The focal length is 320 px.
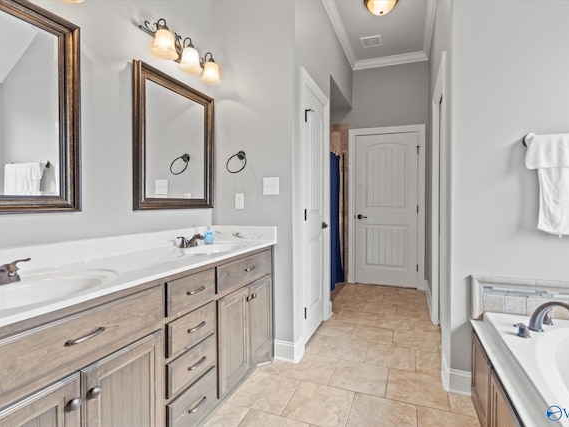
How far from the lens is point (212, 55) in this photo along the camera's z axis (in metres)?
2.47

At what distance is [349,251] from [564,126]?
9.58ft

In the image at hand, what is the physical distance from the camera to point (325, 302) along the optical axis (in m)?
3.05

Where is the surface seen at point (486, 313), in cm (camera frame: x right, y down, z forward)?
(116, 58, 183)

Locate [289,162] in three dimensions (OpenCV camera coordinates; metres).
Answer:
(0.04, -0.36, 2.26)

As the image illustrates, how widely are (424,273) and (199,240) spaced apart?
309cm

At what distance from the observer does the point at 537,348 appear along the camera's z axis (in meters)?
1.42

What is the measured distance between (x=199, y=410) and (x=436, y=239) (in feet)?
8.12

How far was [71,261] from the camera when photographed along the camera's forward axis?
1480 mm

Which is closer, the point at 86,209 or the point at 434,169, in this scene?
the point at 86,209

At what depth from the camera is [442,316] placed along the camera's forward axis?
2.27 meters

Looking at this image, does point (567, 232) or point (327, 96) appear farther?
point (327, 96)

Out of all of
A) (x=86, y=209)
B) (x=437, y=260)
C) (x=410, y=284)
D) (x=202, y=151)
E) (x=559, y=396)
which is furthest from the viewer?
(x=410, y=284)

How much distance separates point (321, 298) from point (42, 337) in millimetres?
2345

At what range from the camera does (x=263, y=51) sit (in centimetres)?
229

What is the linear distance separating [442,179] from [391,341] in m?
1.37

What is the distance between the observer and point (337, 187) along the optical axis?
409 cm

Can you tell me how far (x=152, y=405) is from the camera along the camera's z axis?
1293 millimetres

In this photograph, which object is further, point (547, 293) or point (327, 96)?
point (327, 96)

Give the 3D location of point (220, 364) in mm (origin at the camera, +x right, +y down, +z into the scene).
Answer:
(-346, 820, 1737)

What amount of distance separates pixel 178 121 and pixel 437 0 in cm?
246

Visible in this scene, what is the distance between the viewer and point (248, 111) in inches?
92.8

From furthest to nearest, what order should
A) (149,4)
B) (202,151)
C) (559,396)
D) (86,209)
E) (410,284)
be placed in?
(410,284) → (202,151) → (149,4) → (86,209) → (559,396)
